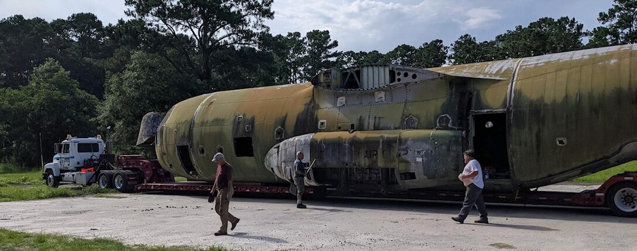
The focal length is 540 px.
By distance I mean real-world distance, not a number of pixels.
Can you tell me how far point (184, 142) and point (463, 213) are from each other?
12122 mm

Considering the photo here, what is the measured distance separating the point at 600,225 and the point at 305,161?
8.21 metres

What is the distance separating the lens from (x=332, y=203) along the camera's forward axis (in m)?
17.1

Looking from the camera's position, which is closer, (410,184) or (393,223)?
(393,223)

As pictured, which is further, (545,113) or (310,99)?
(310,99)

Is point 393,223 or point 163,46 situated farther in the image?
point 163,46

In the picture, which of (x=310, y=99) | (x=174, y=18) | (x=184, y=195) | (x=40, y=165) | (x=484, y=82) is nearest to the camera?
(x=484, y=82)

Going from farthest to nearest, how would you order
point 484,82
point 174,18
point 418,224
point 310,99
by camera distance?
1. point 174,18
2. point 310,99
3. point 484,82
4. point 418,224

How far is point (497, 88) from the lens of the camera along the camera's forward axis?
14.2m

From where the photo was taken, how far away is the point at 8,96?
175 ft

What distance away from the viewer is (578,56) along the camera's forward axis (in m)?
13.6

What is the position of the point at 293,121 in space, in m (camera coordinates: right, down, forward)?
(-0.82, -0.14, 17.70)

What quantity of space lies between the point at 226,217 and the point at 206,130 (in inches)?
360

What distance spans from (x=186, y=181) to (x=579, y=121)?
20174 mm

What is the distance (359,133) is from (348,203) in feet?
8.37

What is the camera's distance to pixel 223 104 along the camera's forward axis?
2020 cm

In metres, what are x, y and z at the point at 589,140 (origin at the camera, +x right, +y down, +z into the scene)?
(6.41, 0.36, 12.65)

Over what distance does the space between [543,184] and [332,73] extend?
23.2 feet

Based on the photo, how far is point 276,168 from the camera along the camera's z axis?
685 inches

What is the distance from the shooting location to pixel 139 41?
4109 centimetres

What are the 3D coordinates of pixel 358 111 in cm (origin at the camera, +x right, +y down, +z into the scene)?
(124, -43, 1650)

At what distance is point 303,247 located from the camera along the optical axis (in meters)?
9.69

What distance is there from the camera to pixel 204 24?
42969 mm
